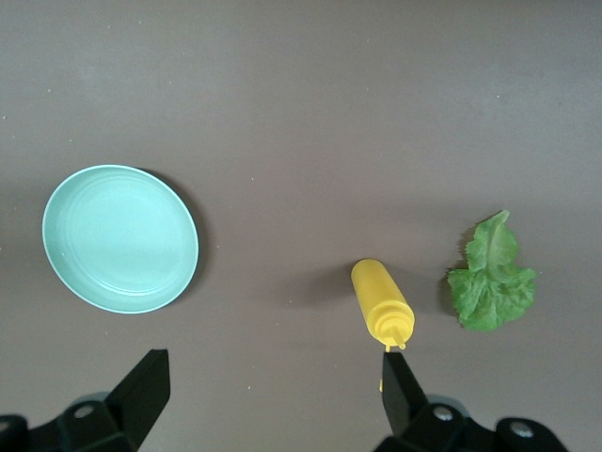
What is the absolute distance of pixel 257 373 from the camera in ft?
1.764

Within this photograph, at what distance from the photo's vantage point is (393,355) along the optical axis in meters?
0.141

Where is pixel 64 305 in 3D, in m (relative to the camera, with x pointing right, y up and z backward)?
(-0.339, -0.111, -0.512)

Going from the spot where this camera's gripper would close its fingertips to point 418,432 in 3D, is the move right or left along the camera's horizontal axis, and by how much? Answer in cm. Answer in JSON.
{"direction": "right", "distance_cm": 4.1}

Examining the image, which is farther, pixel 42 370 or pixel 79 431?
pixel 42 370

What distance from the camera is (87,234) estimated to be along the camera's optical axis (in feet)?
1.569

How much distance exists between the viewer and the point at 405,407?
0.376 feet

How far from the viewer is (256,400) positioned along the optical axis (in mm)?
550

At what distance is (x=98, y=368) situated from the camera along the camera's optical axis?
53.8 cm

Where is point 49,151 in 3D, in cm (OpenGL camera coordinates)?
(-32.2, 9.7, -45.7)

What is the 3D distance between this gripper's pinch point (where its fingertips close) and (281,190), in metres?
0.323

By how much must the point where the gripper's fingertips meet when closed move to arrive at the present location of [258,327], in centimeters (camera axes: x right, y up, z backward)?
(-5.3, -8.2, -35.5)

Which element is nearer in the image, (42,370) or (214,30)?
(214,30)

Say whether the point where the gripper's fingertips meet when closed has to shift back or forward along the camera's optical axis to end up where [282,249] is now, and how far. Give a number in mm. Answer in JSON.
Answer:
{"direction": "forward", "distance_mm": 324}

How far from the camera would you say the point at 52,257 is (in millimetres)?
469

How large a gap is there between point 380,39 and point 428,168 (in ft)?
0.538

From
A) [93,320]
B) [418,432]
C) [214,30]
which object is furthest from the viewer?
[93,320]

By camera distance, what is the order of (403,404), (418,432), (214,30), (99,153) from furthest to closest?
1. (99,153)
2. (214,30)
3. (403,404)
4. (418,432)

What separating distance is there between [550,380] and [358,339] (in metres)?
0.298

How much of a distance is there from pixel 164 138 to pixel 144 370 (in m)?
0.379

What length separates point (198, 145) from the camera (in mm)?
454

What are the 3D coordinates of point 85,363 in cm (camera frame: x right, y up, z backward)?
(-32.5, -20.3, -53.6)

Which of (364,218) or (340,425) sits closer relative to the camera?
(364,218)

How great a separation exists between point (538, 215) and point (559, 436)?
0.365 meters

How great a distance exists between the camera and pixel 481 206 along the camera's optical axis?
0.472 m

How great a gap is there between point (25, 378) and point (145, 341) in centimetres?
19.9

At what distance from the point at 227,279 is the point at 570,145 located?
47.4cm
